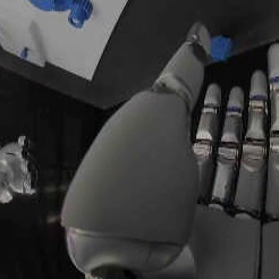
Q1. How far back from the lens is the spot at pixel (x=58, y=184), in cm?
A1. The spot at pixel (x=58, y=184) sits about 99.9 centimeters away.

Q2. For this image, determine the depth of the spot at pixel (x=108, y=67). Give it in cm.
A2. That's 29.7 centimeters.

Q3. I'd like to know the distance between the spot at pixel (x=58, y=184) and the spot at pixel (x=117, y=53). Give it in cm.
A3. They're about 98.7 centimeters apart.

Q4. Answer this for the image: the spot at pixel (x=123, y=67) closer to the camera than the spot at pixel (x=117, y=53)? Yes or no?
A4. No

